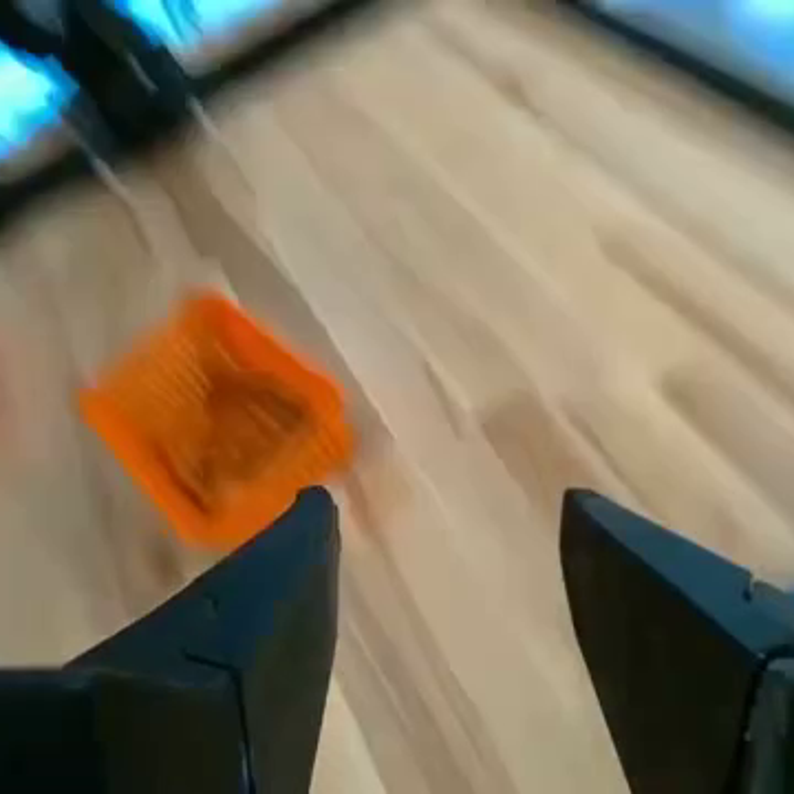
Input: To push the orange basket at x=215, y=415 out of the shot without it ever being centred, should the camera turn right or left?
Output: right
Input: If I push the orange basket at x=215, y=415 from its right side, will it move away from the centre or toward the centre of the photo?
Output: away from the centre
